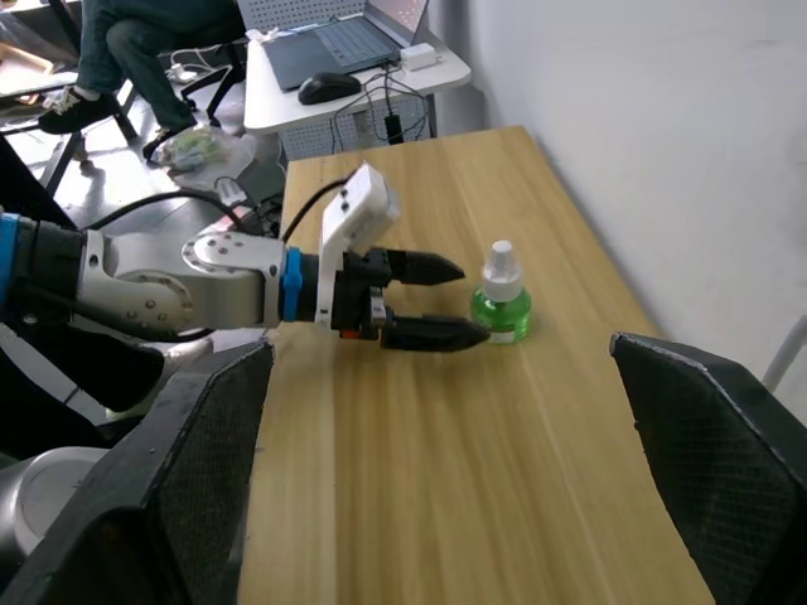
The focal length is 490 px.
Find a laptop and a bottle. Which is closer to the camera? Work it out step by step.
Laptop: at (347, 43), depth ≈ 92.0 cm
Bottle: at (501, 304), depth ≈ 36.9 cm
Depths: 36.9 < 92.0
Closer: bottle
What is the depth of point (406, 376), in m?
0.379
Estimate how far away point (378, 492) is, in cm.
32.1
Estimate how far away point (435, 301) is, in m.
0.427
